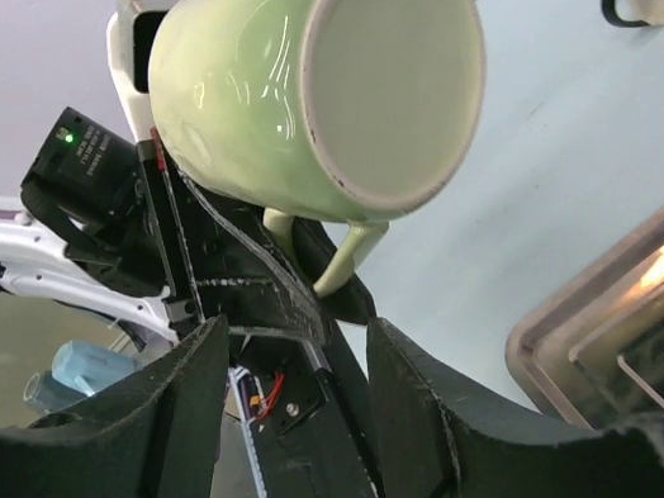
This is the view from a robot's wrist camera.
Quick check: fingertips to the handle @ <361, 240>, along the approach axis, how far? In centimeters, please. 3.5 centimeters
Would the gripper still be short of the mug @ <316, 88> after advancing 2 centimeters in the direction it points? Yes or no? yes
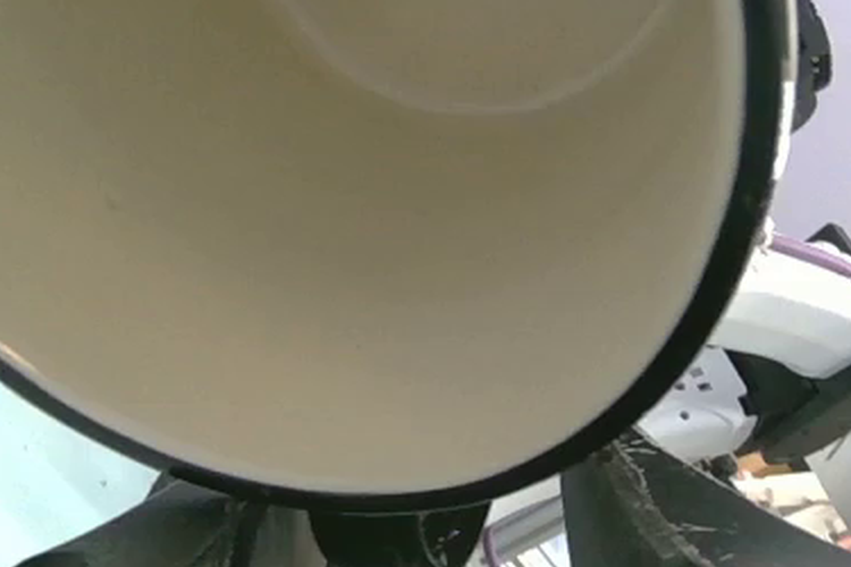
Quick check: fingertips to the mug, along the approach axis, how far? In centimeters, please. 2.7 centimeters
